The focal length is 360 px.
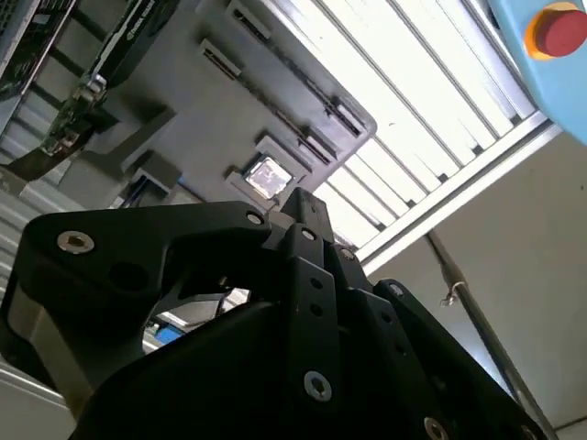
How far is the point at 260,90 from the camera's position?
0.308 metres

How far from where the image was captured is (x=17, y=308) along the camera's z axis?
0.071 m

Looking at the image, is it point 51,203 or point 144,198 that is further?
point 51,203

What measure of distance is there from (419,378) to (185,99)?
0.301 metres

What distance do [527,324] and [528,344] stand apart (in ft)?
0.439

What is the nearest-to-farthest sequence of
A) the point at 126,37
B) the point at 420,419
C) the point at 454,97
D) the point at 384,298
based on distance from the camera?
1. the point at 420,419
2. the point at 384,298
3. the point at 126,37
4. the point at 454,97

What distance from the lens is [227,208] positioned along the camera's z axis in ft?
0.354

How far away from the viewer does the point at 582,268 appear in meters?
1.369

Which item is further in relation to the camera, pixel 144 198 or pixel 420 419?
pixel 144 198

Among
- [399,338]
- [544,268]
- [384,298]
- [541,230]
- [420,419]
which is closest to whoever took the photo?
[420,419]

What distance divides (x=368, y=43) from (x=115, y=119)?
0.756 feet

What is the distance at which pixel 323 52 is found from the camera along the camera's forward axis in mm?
302

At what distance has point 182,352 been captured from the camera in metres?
0.066

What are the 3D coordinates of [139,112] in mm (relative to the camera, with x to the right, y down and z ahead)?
(-136, -95, 321)

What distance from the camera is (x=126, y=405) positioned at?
0.053 m

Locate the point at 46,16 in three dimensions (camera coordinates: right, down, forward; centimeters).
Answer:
(-17.7, -14.5, 25.7)

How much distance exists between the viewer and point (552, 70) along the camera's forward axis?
0.277 m

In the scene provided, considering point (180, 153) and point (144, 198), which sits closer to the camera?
point (144, 198)

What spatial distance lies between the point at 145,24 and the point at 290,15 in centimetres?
11.7

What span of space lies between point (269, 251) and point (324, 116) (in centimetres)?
23.6

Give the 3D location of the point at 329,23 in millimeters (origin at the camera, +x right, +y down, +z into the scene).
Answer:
(30, -158, 290)

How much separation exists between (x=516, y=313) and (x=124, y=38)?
1724 mm

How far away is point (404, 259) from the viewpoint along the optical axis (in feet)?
4.535
